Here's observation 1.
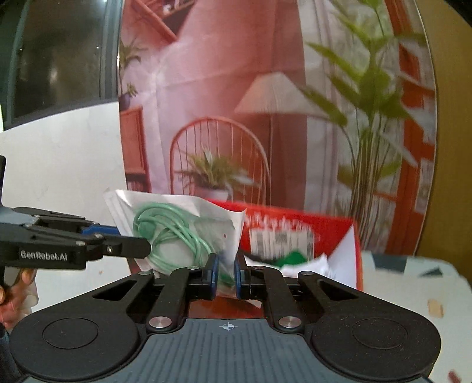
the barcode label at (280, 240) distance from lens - 414 millimeters
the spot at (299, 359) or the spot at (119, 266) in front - the spot at (299, 359)
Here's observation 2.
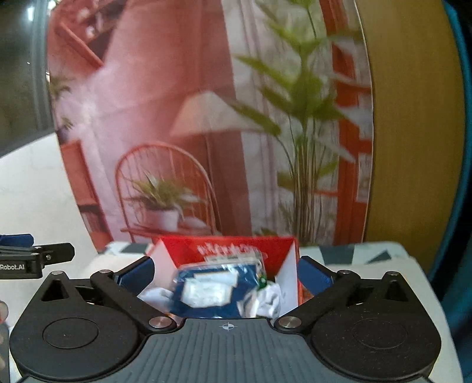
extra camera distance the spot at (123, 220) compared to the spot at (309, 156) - 302 millimeters
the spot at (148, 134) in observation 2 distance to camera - 678 millimeters
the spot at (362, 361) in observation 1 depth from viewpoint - 36 millimeters
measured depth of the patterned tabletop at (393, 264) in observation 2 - 440 millimeters
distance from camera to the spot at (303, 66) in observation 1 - 496 millimeters
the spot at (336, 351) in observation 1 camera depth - 42 millimeters
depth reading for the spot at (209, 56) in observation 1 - 619 millimeters
